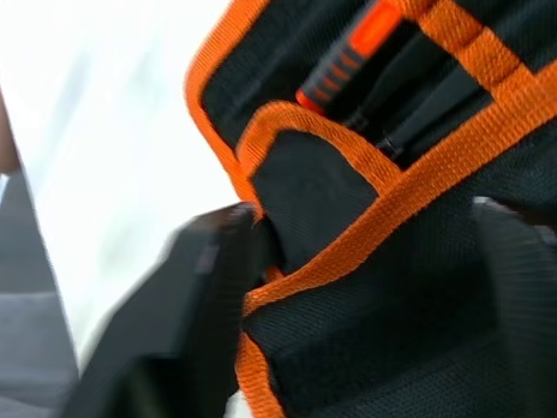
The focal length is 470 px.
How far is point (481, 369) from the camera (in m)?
0.099
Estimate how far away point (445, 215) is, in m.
0.108
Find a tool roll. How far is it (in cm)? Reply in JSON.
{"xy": [414, 59], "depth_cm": 11.2}
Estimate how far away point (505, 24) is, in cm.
9.8
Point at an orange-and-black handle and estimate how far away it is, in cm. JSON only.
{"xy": [372, 27], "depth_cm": 11.4}
